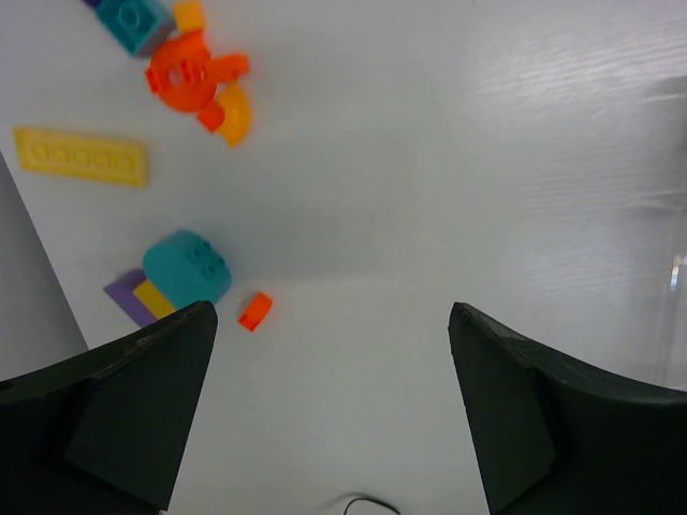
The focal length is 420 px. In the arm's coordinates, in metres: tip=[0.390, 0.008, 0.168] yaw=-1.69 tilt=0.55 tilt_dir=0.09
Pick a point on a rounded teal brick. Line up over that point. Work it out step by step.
Rounded teal brick: pixel (188, 266)
Going straight down, the gripper lands at: (368, 209)
Error right in the image ≈ -0.126 m
Error up in the image ≈ -0.037 m
Image right, in the arm's axes = (cos(yaw), sin(yaw)) = (cos(-1.69), sin(-1.69)) = (-0.119, -0.993)
Image up, in the arm's axes = (-sin(yaw), cos(yaw)) = (0.993, -0.119)
Move = error right × image right + error up × image up = -0.126 × (-0.119, -0.993) + (-0.037) × (0.993, -0.119) = (-0.022, 0.130) m
Goal = tip + move = (0.390, 0.008) + (-0.022, 0.130) = (0.368, 0.138) m
Distance to move = √((-0.022)² + 0.130²) = 0.132 m
Lined up before the move (within 0.02 m)? 0.132 ≥ 0.02, so no
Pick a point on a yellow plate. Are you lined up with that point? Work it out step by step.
Yellow plate: pixel (82, 157)
Going straight down, the gripper lands at: (368, 209)
Error right in the image ≈ -0.213 m
Error up in the image ≈ 0.037 m
Image right, in the arm's axes = (cos(yaw), sin(yaw)) = (cos(-1.69), sin(-1.69)) = (-0.119, -0.993)
Image up, in the arm's axes = (-sin(yaw), cos(yaw)) = (0.993, -0.119)
Move = error right × image right + error up × image up = -0.213 × (-0.119, -0.993) + 0.037 × (0.993, -0.119) = (0.062, 0.207) m
Goal = tip + move = (0.390, 0.008) + (0.062, 0.207) = (0.452, 0.215) m
Distance to move = √(0.062² + 0.207²) = 0.216 m
Lined up (within 0.02 m)? 0.216 ≥ 0.02, so no
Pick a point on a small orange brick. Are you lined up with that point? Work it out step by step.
Small orange brick: pixel (257, 311)
Going straight down, the gripper lands at: (368, 209)
Error right in the image ≈ -0.087 m
Error up in the image ≈ -0.082 m
Image right, in the arm's axes = (cos(yaw), sin(yaw)) = (cos(-1.69), sin(-1.69)) = (-0.119, -0.993)
Image up, in the arm's axes = (-sin(yaw), cos(yaw)) = (0.993, -0.119)
Move = error right × image right + error up × image up = -0.087 × (-0.119, -0.993) + (-0.082) × (0.993, -0.119) = (-0.071, 0.096) m
Goal = tip + move = (0.390, 0.008) + (-0.071, 0.096) = (0.319, 0.104) m
Distance to move = √((-0.071)² + 0.096²) = 0.119 m
Lined up (within 0.02 m)? 0.119 ≥ 0.02, so no
